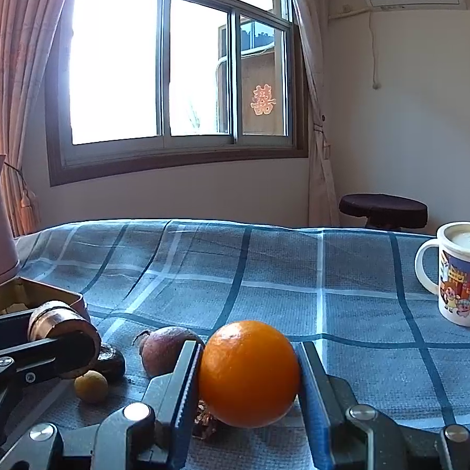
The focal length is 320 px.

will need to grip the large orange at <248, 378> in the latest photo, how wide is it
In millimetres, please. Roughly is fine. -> Roughly 33 millimetres.
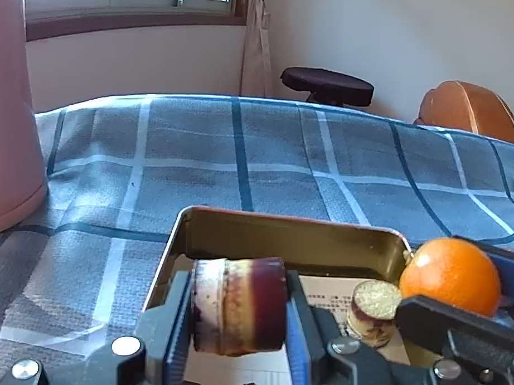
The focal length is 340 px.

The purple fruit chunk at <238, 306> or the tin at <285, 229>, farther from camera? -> The tin.
